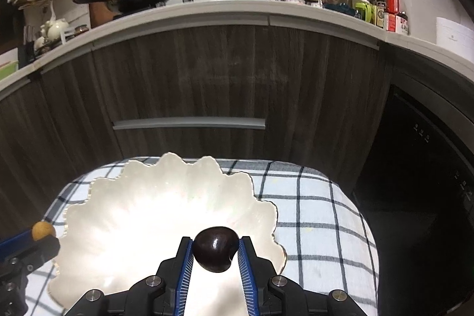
farther from camera (the white scalloped bowl at column 132, row 222 vs the dark cherry at column 215, row 246) ... The white scalloped bowl
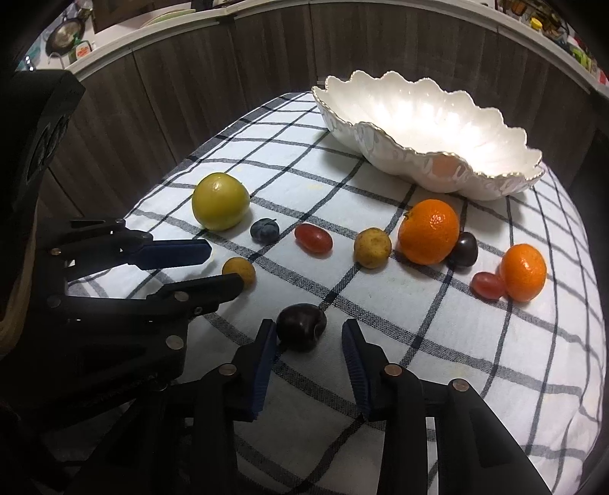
farther from camera (the dark cherry at column 301, row 323 vs the checked cloth at column 292, row 178) ... The checked cloth
